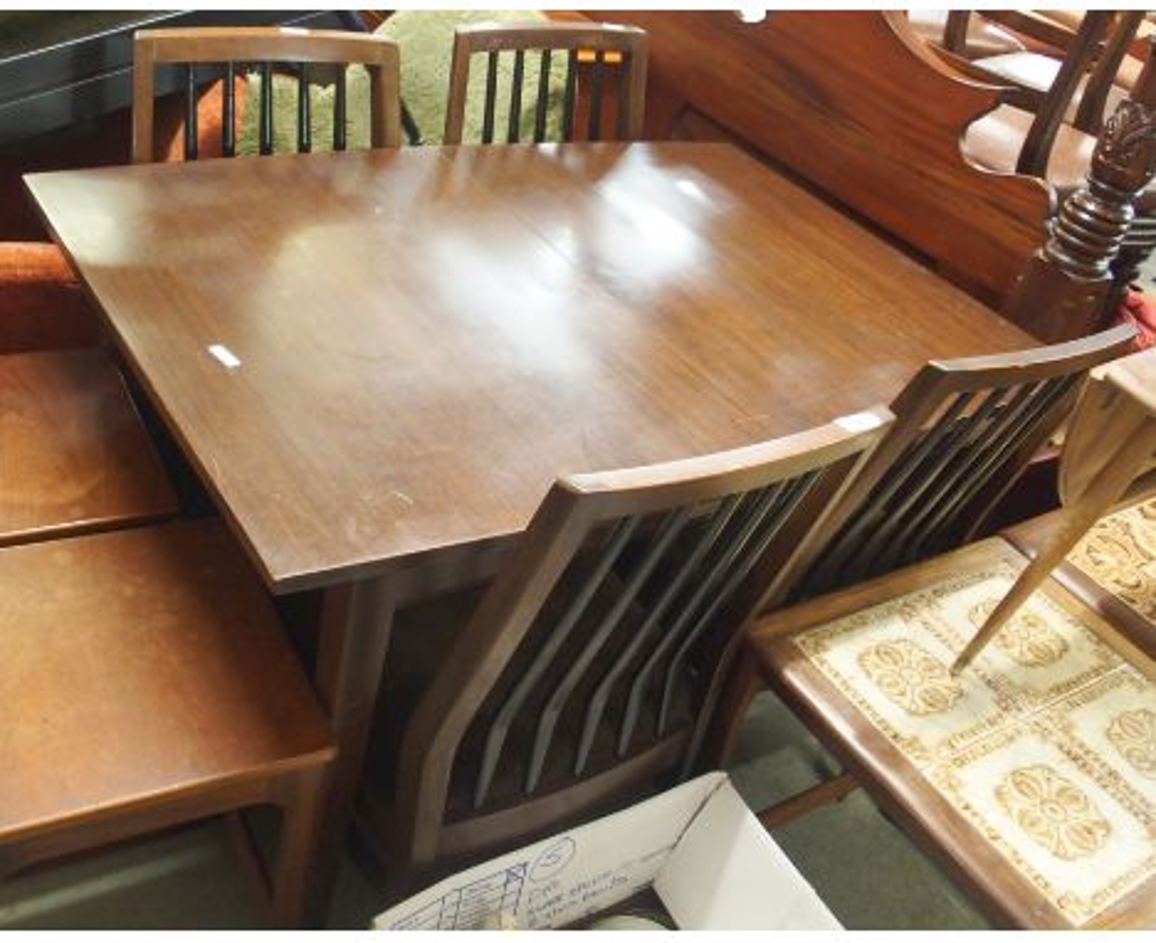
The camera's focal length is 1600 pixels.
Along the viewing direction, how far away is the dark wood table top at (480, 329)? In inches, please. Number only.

70.8

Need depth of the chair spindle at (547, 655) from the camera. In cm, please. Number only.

152.7

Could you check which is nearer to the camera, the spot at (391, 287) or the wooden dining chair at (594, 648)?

wooden dining chair at (594, 648)

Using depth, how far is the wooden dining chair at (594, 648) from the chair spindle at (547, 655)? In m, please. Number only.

0.053

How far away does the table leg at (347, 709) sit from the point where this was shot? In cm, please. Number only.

162.7

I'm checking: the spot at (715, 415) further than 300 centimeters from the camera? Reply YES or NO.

NO

